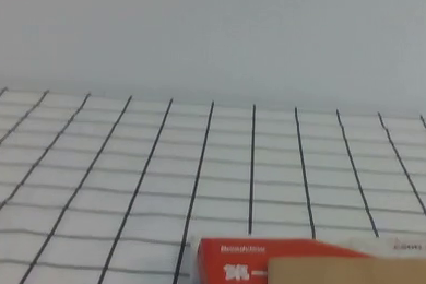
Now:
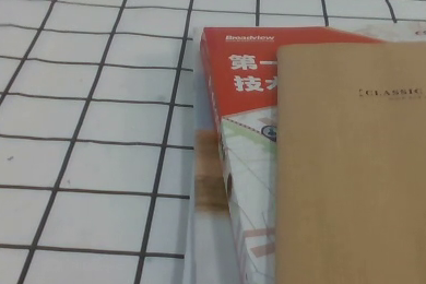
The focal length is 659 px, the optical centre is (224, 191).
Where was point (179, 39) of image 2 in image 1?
[178, 245]
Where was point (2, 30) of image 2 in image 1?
[15, 234]
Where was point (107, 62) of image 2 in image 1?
[110, 267]
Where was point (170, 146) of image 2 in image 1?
out of view
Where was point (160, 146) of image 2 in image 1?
out of view
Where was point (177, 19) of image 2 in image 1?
[177, 225]
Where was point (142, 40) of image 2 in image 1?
[144, 246]
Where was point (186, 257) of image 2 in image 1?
out of view
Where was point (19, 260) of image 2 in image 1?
out of view
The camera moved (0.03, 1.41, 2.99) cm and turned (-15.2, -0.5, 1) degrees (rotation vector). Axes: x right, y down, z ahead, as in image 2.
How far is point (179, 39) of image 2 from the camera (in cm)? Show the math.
Match in image 1: (178, 245)
Lens distortion: small
Corrected for the turn = (178, 245) rotated by (15.2, 0.5, -1) degrees = (183, 69)
Shift in y = 69 - 39 = 30 px
Pixels from centre = 69 - 191 = -122 px
Depth = (focal length * move down - pixels from centre * move ahead) / shift = (659 * 1.41 - (-122) * 2.99) / 30 = (929.19 - (-364.78)) / 30 = 1293.97 / 30 = 43.1 cm
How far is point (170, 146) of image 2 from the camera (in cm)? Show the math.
Match in image 1: out of view, so can't triangulate
Estimated depth ~ 34.9 cm
